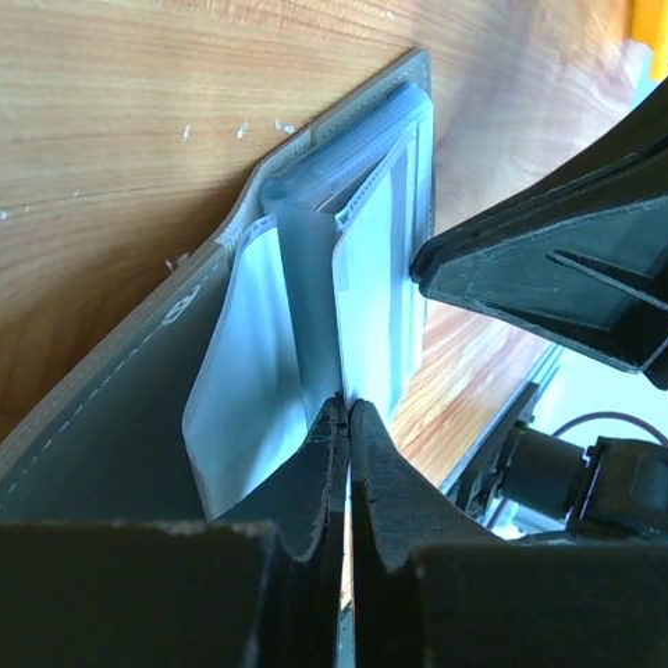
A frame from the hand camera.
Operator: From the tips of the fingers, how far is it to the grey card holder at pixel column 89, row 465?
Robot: 69 mm
